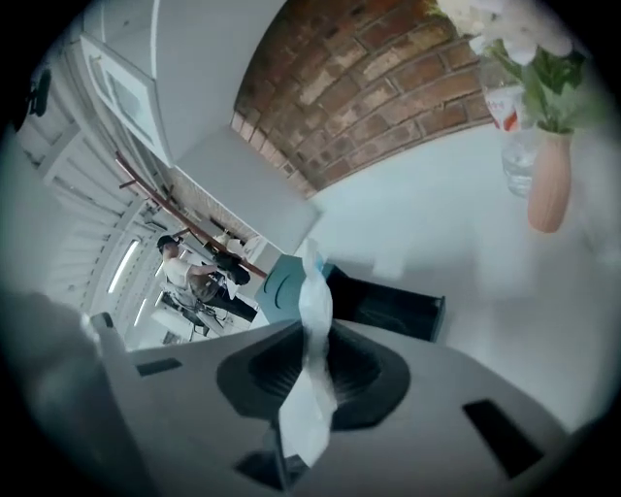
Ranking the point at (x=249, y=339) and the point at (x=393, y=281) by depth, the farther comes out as the point at (x=393, y=281).
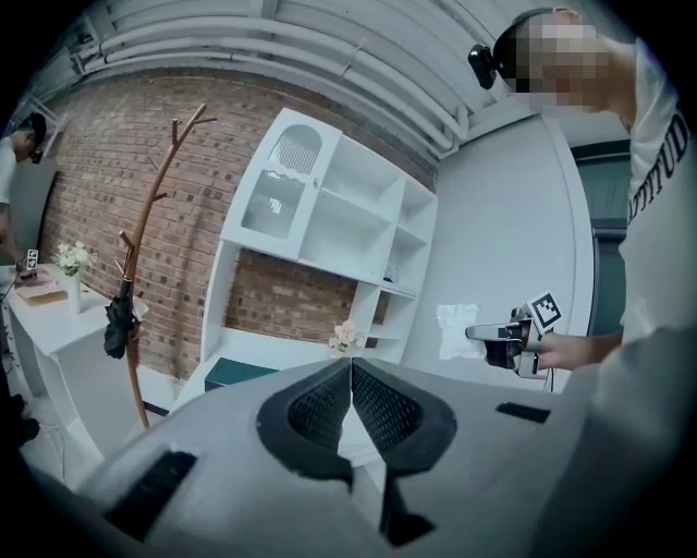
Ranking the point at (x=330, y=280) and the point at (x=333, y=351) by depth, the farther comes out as the point at (x=330, y=280).
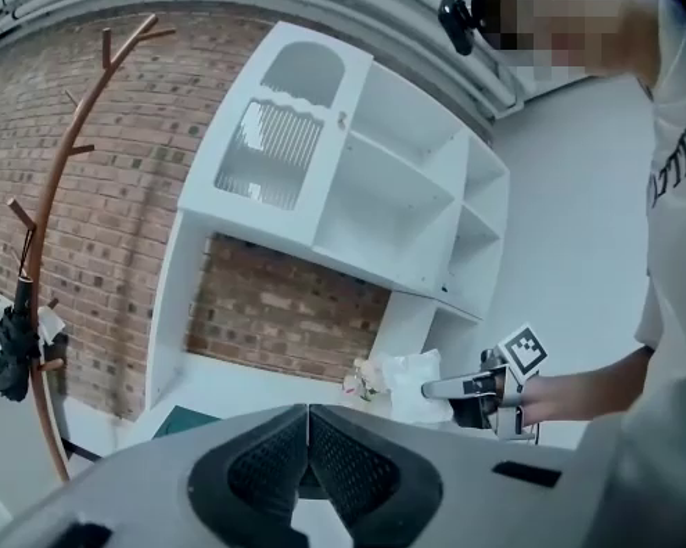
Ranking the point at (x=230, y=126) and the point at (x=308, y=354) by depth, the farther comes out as the point at (x=308, y=354).
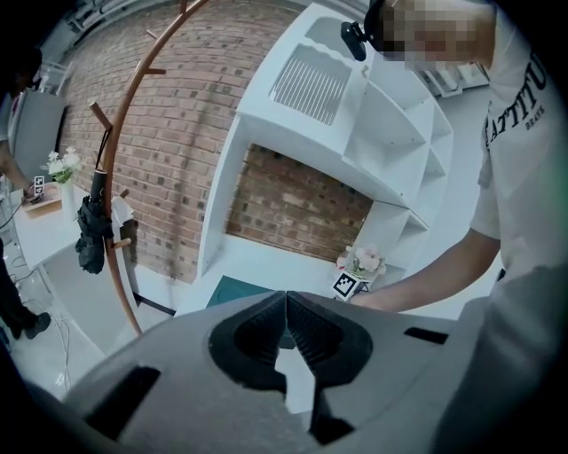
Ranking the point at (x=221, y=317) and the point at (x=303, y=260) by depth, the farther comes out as the point at (x=303, y=260).
